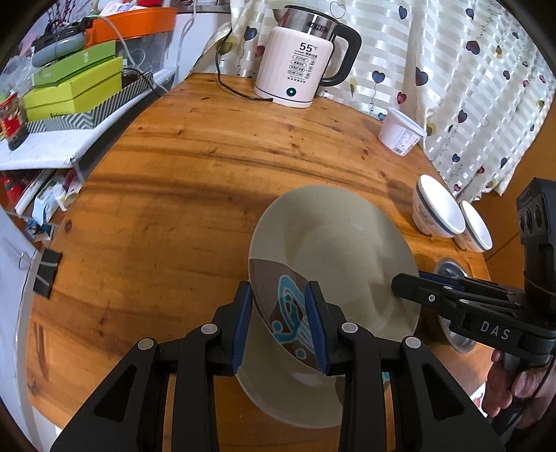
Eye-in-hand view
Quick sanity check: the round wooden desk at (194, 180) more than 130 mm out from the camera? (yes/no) Yes.
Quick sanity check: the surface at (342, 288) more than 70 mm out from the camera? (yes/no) Yes.
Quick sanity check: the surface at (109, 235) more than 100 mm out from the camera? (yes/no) Yes.
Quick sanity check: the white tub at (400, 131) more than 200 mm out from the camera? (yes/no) Yes.
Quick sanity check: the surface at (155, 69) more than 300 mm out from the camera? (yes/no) Yes.
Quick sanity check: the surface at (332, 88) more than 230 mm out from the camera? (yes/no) Yes.
